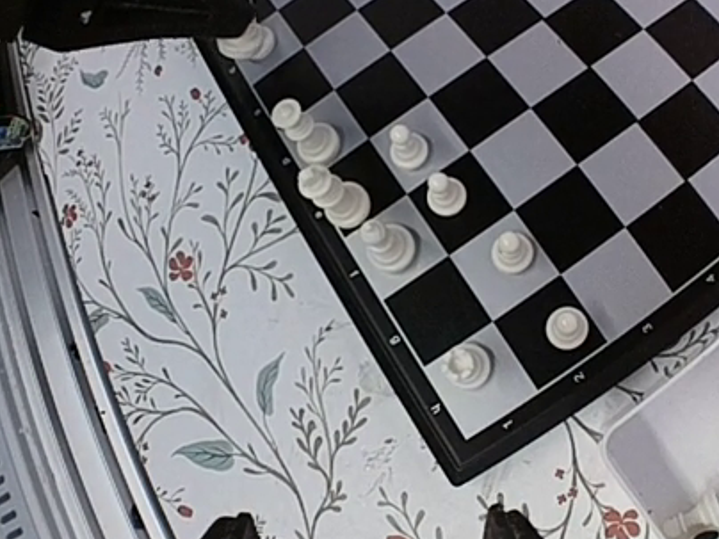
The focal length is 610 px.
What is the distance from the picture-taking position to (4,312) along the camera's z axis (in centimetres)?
33.2

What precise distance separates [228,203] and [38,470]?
7.40 inches

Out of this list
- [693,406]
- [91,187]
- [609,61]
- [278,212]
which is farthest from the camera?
[91,187]

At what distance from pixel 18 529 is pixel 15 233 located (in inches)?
7.17

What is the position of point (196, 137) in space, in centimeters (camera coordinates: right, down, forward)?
(-8.7, -6.9, 30.9)

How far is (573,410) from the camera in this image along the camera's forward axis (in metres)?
0.212

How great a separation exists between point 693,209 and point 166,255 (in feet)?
0.804

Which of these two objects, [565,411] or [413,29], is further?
[413,29]

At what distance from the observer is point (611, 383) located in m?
0.209

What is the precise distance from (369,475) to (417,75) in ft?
0.569

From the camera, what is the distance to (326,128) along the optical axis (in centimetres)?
25.7

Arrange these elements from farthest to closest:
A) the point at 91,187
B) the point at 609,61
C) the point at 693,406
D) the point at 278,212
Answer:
1. the point at 91,187
2. the point at 278,212
3. the point at 609,61
4. the point at 693,406

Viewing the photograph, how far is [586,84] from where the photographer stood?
23.2 cm

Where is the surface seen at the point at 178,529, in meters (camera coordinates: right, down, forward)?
(-0.087, 0.127, 0.268)

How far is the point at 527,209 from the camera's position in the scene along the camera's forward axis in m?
0.231

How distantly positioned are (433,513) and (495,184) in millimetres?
136

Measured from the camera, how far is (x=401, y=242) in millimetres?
235

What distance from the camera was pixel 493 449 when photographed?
0.218 m

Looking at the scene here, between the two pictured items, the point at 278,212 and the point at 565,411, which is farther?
the point at 278,212

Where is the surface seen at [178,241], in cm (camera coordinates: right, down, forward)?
(-9.2, -1.4, 29.9)

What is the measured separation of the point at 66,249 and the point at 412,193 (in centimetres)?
20.7

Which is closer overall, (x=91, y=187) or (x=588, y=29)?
(x=588, y=29)

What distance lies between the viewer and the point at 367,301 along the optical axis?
0.244 metres
